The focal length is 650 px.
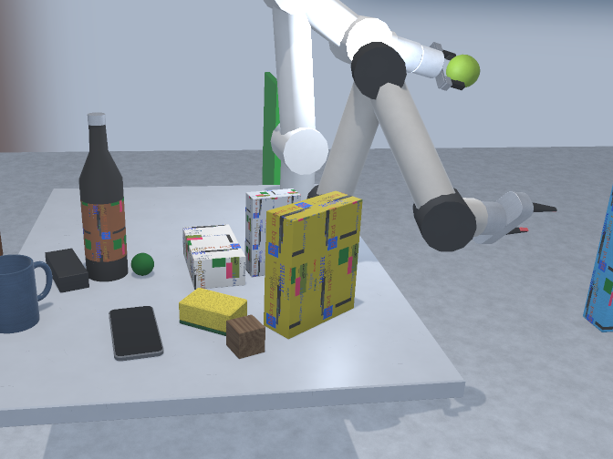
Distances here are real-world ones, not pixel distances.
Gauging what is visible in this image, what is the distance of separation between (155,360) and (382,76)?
59.7 centimetres

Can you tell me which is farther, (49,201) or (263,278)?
(49,201)

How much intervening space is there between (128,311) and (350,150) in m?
0.479

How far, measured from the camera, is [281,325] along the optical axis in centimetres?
102.2

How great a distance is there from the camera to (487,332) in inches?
111.81

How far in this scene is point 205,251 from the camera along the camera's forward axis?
117.7 centimetres

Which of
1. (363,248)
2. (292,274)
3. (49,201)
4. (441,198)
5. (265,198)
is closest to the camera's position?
(292,274)

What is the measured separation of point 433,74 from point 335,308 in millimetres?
648

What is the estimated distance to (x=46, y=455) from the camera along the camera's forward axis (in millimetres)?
1971

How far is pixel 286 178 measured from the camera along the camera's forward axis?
1453mm

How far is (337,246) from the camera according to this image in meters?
1.040

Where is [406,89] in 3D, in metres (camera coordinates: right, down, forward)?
(0.171, -0.240, 1.129)

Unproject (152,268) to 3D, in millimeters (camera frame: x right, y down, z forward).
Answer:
(-286, 72, 1197)

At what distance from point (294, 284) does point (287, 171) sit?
0.504 metres

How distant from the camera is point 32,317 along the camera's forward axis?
1006 millimetres

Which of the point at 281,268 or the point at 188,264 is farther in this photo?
the point at 188,264

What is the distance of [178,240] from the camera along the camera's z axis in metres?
1.369
